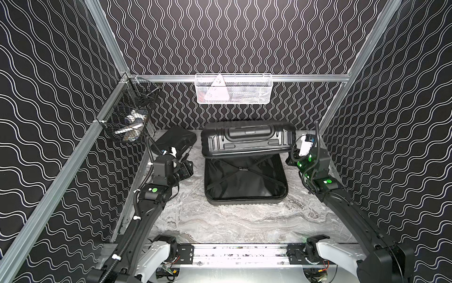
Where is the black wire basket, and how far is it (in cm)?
(125, 118), 85.4 cm
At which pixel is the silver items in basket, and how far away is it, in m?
(134, 122), 0.868 m
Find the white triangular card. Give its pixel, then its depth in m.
(217, 91), 0.904 m
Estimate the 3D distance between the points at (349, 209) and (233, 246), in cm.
50.8
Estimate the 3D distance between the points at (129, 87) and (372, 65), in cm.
120.2
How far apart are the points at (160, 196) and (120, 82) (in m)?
0.702
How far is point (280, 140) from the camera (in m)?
0.693
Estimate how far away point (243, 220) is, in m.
0.854
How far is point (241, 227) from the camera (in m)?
0.832
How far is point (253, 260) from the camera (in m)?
0.749
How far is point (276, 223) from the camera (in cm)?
84.4
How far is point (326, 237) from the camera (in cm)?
66.6
